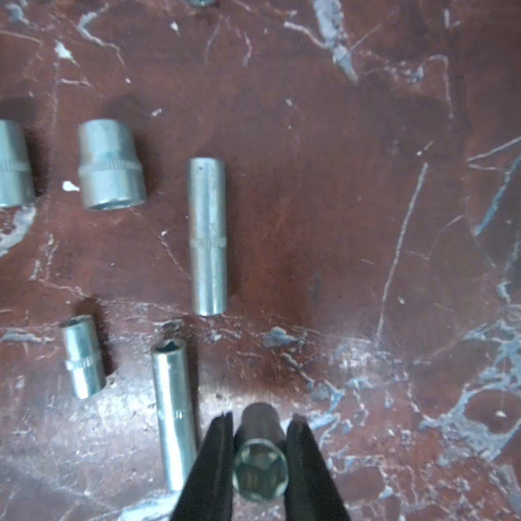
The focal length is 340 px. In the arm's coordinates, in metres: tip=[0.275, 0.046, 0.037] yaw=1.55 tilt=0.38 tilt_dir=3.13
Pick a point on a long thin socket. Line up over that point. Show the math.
Long thin socket: pixel (173, 413)
Spot straight below the gripper: (259, 384)
Gap right in the image ≈ -0.029 m
Gap up in the image ≈ -0.006 m
Image right, in the arm's axes = (cos(yaw), sin(yaw)) = (cos(1.55), sin(1.55)) = (0.021, 1.000)
Image up, in the arm's axes = (-sin(yaw), cos(yaw)) = (-1.000, 0.021)
Move = gap right · image right + gap up · image up = -0.029 · (0.021, 1.000) + (-0.006) · (-1.000, 0.021) = (0.005, -0.029) m
New position = tip + move = (0.275, 0.046) + (0.005, -0.029) = (0.280, 0.017) m
Distance to move = √(0.005² + (-0.029)²) = 0.029 m
Lined up before moving (within 0.02 m)? 0.029 ≥ 0.02, so no
